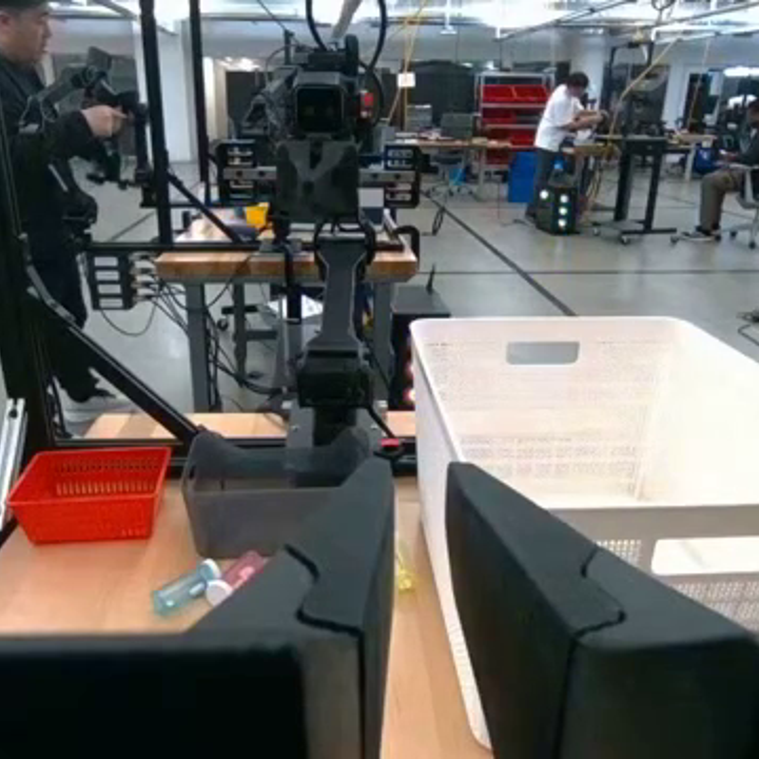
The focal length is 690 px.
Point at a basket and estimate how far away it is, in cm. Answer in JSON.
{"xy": [100, 504], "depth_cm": 68.1}
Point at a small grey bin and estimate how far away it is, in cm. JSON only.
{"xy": [249, 509], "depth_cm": 65.5}
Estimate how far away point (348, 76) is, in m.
0.607
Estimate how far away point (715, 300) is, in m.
4.143
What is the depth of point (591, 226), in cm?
574.1
